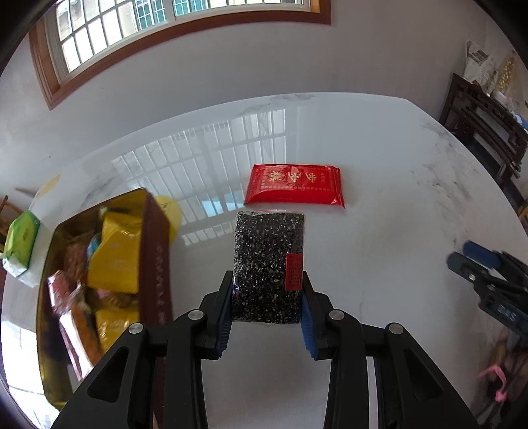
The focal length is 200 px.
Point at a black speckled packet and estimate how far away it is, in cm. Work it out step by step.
Pixel: (264, 236)
Edges: (265, 322), (270, 211)
Size in the image = √((270 − 265)² + (322 − 211)²) = 111 px
True size ≈ 5.4 cm
Depth = focal length × true size ÷ size in the image = 200 × 5.4 ÷ 111 = 9.7 cm
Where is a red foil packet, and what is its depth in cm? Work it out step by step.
Pixel: (272, 182)
Edges: (249, 183), (341, 186)
Size in the image = √((341 − 249)² + (186 − 183)²) = 92 px
True size ≈ 10.3 cm
Depth = focal length × true size ÷ size in the image = 200 × 10.3 ÷ 92 = 22.4 cm
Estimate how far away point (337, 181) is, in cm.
21.7
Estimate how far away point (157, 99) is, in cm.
74.0
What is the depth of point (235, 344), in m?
0.140
